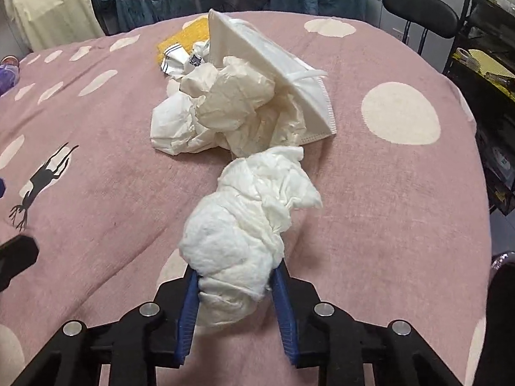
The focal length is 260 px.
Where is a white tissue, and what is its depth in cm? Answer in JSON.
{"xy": [233, 243], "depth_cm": 9.8}
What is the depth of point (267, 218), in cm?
10.5
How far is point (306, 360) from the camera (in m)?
0.063
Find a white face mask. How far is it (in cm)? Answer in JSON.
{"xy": [233, 36], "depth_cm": 13.5}
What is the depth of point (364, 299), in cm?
11.2
